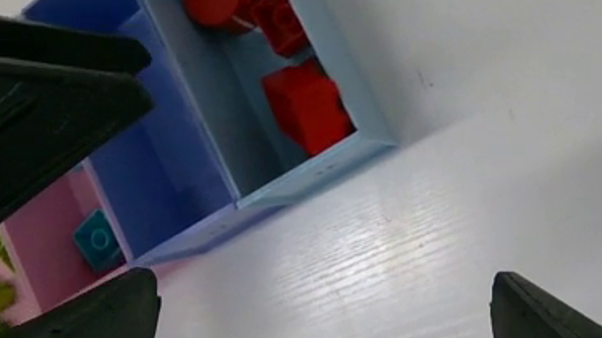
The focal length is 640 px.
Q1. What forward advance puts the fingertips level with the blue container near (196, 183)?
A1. 19.1 cm

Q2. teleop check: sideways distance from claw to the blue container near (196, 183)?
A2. left 9.1 cm

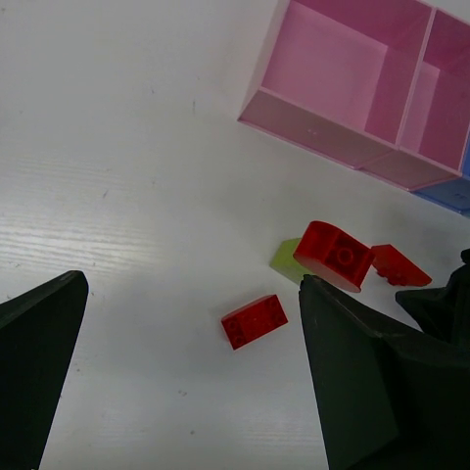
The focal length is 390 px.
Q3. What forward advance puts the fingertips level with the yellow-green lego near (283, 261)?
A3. 14.1 cm

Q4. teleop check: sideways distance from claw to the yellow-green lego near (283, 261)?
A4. right 8.3 cm

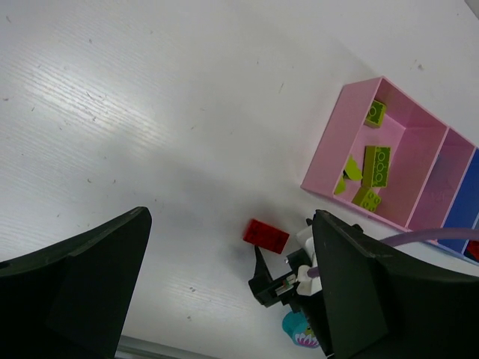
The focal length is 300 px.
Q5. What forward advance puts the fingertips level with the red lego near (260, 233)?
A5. 12.1 cm

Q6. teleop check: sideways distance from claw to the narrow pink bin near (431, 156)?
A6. right 28.4 cm

